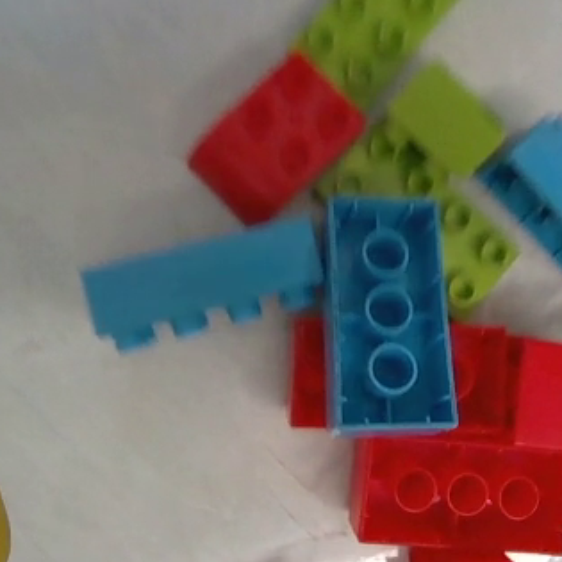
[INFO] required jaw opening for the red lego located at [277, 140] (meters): 0.032
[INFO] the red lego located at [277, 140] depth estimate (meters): 0.209
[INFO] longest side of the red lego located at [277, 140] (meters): 0.049
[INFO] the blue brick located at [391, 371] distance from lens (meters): 0.186
